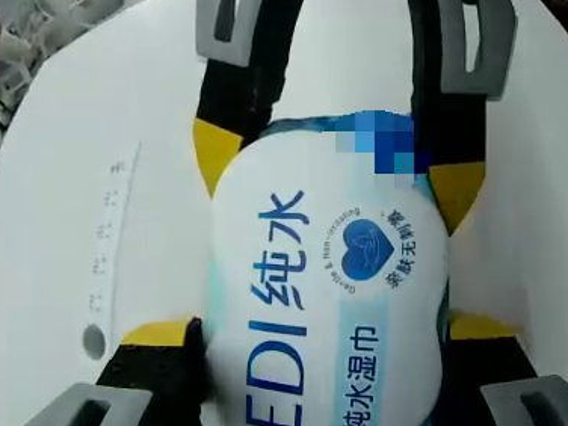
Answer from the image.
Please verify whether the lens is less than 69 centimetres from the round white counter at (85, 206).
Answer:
Yes
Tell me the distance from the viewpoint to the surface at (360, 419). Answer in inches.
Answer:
2.8 inches
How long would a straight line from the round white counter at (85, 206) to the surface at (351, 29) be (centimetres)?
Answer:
40.5 centimetres
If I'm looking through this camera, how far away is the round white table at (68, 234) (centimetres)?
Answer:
35.9 centimetres
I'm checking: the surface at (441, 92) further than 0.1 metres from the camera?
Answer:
No
